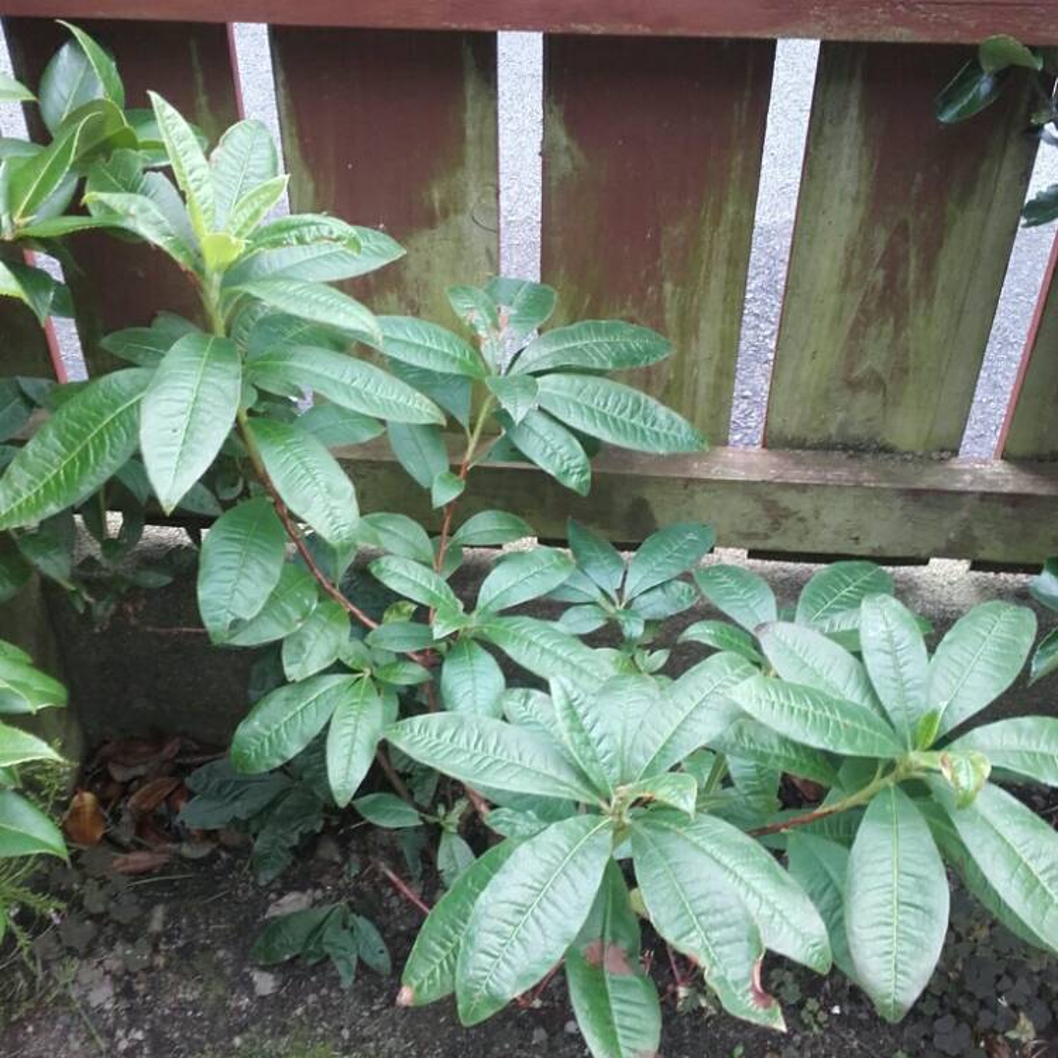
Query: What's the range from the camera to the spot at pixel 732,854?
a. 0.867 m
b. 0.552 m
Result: a. 0.867 m
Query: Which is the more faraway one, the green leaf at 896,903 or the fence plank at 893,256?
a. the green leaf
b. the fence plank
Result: b. the fence plank
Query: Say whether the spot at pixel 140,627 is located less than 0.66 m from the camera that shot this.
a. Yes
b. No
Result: b. No
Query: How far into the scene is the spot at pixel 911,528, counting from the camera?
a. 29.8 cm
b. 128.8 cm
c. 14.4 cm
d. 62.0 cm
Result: b. 128.8 cm
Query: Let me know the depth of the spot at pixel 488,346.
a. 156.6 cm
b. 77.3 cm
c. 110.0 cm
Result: c. 110.0 cm
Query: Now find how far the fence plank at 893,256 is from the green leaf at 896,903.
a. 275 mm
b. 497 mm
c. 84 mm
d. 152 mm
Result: b. 497 mm
